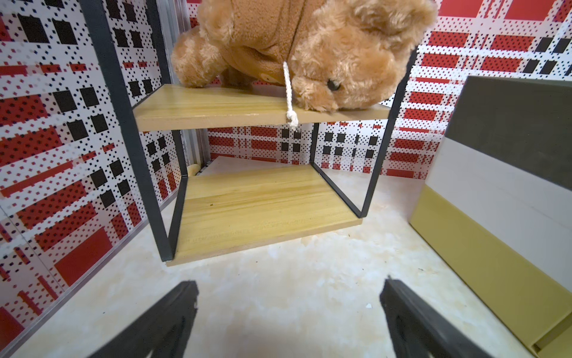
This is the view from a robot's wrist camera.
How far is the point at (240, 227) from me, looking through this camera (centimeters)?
It's 30.2 cm away.
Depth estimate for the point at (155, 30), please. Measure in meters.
I'd say 0.297 m.
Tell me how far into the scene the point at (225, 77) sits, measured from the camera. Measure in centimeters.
34.0 cm, roughly.
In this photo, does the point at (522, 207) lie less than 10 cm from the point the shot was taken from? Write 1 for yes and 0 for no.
0
